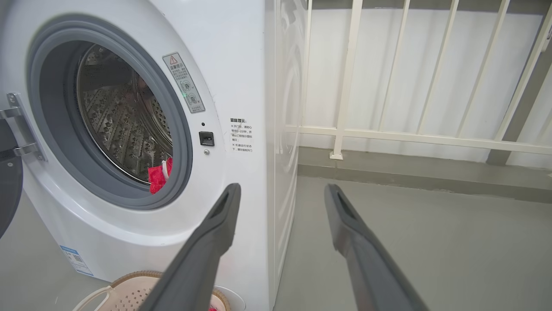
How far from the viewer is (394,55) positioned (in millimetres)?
925

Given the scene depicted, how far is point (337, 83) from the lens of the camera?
3.327 feet

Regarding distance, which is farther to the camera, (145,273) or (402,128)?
(402,128)

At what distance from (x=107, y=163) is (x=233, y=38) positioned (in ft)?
1.443

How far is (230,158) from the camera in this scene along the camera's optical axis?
0.292 metres

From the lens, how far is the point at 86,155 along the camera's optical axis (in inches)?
17.12

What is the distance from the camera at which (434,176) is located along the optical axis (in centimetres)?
97.1

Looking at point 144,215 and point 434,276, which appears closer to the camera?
point 144,215

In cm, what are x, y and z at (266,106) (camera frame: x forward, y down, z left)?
(25.9, -6.1, 1.1)

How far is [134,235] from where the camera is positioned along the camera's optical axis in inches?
17.13

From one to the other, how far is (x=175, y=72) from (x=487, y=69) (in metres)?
1.216

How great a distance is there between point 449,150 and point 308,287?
1.074 metres

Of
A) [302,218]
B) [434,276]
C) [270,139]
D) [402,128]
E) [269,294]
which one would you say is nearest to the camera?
[270,139]

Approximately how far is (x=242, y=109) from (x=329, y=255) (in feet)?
1.864

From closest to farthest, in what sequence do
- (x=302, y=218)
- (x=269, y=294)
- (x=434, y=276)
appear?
(x=269, y=294) < (x=434, y=276) < (x=302, y=218)

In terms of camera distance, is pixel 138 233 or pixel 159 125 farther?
pixel 159 125

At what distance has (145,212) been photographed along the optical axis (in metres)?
0.409

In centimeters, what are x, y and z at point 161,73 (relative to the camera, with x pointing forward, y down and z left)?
(28.2, -11.2, 15.5)

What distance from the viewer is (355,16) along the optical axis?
0.819m

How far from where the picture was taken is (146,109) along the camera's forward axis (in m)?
0.679

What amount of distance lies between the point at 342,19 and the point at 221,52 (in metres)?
0.892

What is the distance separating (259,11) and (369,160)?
105.7cm

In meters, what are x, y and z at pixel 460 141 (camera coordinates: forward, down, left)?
(0.992, -0.071, -0.901)
